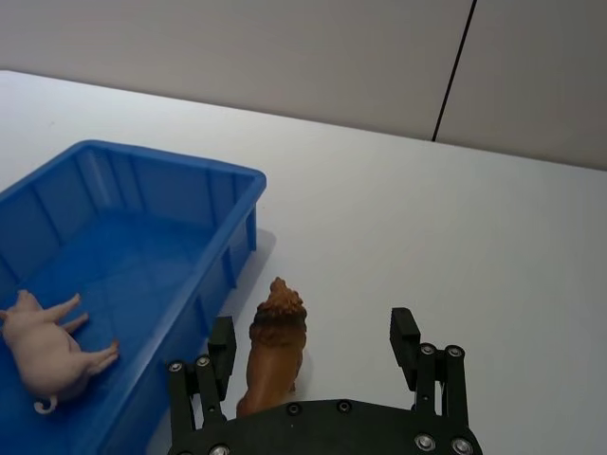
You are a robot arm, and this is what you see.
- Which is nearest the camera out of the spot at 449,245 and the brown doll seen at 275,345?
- The brown doll seen at 275,345
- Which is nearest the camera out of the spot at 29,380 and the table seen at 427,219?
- The spot at 29,380
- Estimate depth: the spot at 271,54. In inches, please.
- Roughly 20 inches
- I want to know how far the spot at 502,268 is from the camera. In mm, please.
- Roughly 339 millimeters
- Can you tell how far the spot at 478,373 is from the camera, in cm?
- Roughly 26 centimeters
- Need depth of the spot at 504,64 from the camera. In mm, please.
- Roughly 441 millimeters
